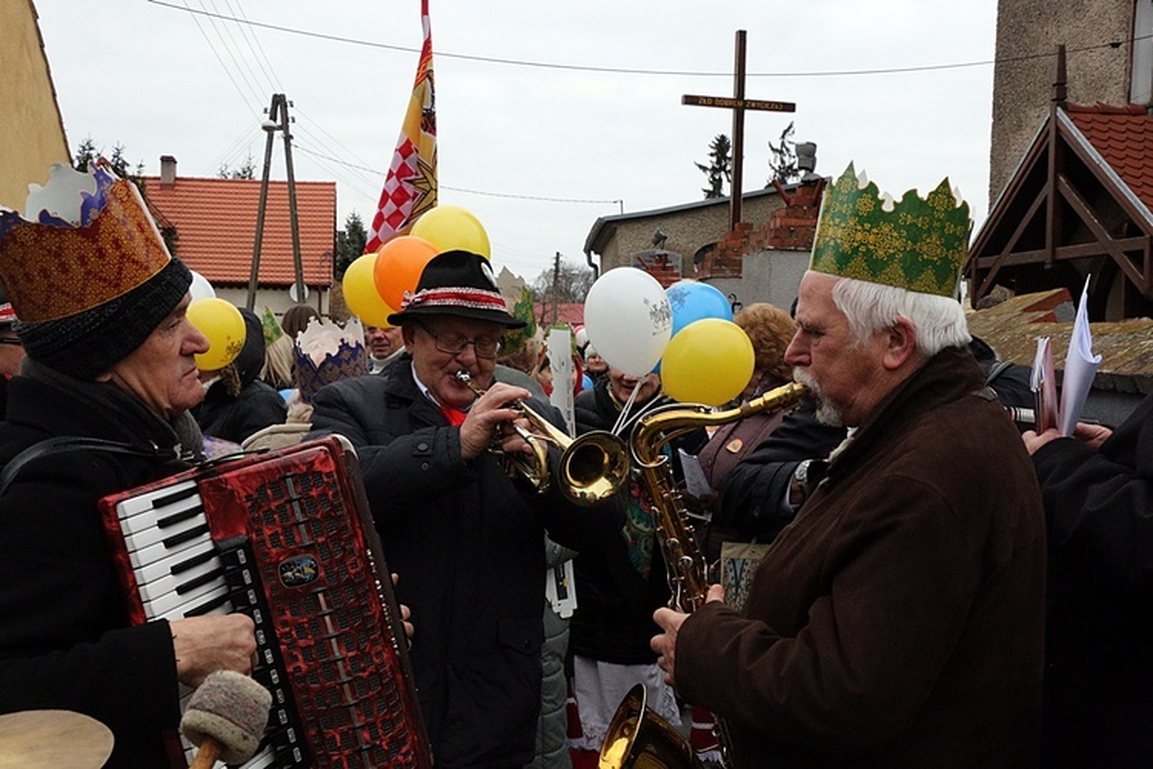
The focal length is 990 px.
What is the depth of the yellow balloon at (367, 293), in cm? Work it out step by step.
Edge pixels: (362, 255), (384, 328)
Physical size ≈ 34.0 cm
Size in the image = √((384 − 362)² + (328 − 255)²) = 76 px
Distance from the camera = focal length × physical size / size in the image = 990 × 34.0 / 76 = 442.9 cm
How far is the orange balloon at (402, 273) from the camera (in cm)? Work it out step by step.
Edge pixels: (424, 239), (384, 302)
Physical size ≈ 28.8 cm
Size in the image = √((424 − 384)² + (302 − 239)²) = 75 px
Distance from the camera = focal length × physical size / size in the image = 990 × 28.8 / 75 = 380.2 cm
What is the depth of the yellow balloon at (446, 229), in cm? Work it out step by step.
Edge pixels: (410, 232), (491, 245)
Physical size ≈ 34.8 cm
Size in the image = √((491 − 410)² + (245 − 232)²) = 82 px
Distance from the camera = focal length × physical size / size in the image = 990 × 34.8 / 82 = 420.1 cm
